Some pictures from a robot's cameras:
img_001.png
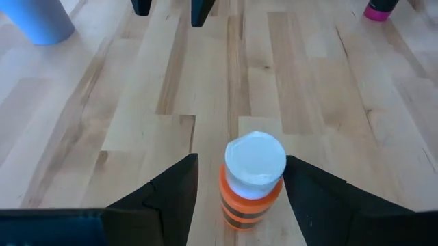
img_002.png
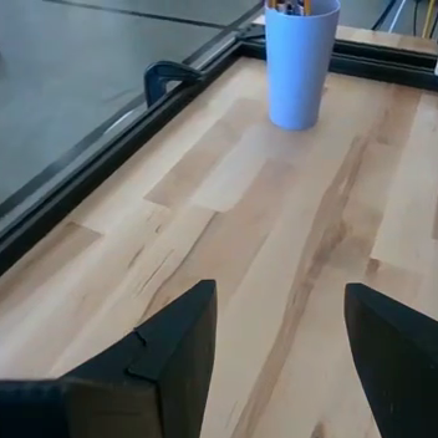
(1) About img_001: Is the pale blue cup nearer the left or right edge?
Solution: left
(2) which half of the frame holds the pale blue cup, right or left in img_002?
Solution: right
